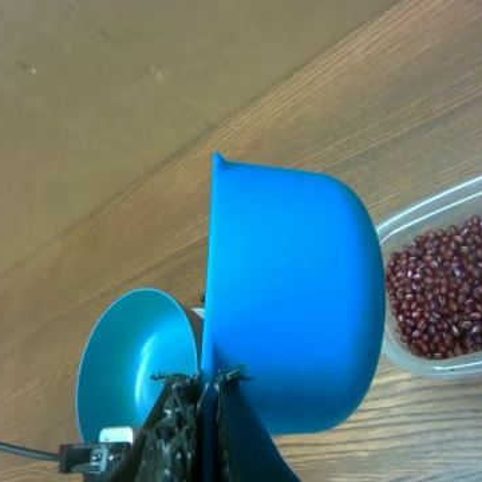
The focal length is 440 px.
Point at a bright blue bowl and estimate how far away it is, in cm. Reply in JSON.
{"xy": [145, 336], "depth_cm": 47.2}
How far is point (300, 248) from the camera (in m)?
0.099
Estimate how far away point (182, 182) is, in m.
0.608
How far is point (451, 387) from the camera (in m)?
0.320
